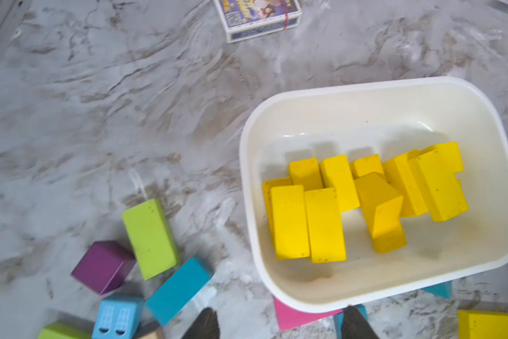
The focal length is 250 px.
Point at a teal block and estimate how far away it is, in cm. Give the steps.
Location: (170, 297)
Edges: (168, 279), (189, 300)
Apparent size = √((189 - 168)² + (300 - 279)²) = 30 px
True size ≈ 2.3 cm
Distance = focal length · true size / apparent size = 250 · 2.3 / 30 = 19.2 cm
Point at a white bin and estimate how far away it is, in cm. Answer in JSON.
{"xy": [390, 117], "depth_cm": 27.5}
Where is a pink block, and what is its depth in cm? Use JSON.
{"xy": [291, 318], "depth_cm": 22.6}
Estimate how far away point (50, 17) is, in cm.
25.3
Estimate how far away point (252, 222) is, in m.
0.184
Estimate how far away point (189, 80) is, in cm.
26.2
